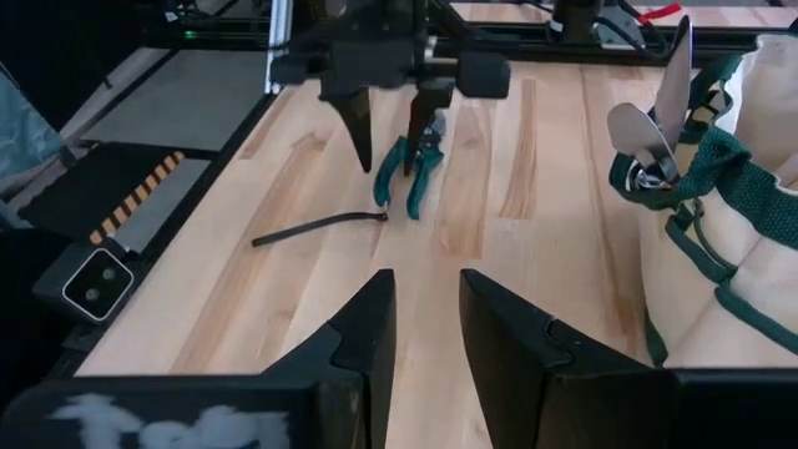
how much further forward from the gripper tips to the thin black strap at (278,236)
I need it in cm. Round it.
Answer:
24 cm.
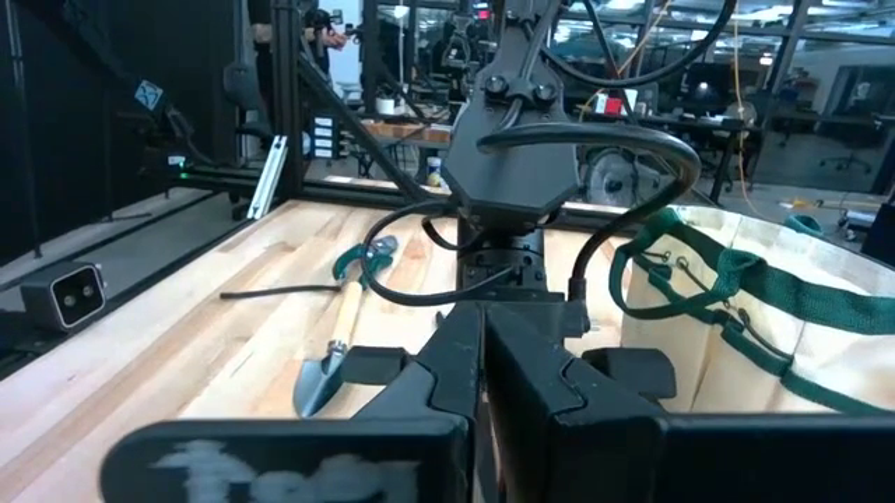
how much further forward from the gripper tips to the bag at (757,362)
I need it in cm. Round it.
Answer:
12 cm.
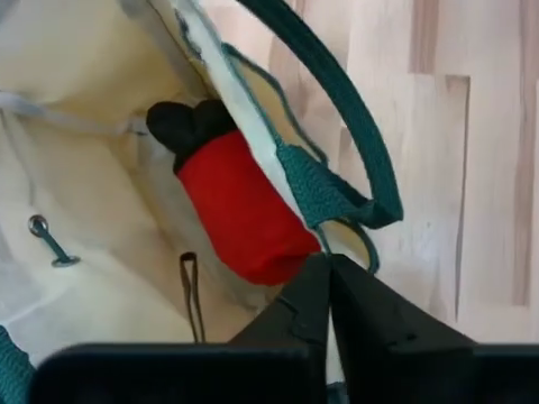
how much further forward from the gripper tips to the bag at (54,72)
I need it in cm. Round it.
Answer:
9 cm.
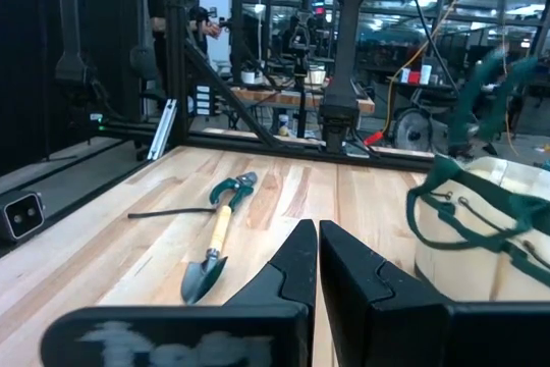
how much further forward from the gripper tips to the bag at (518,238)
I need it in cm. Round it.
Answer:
12 cm.
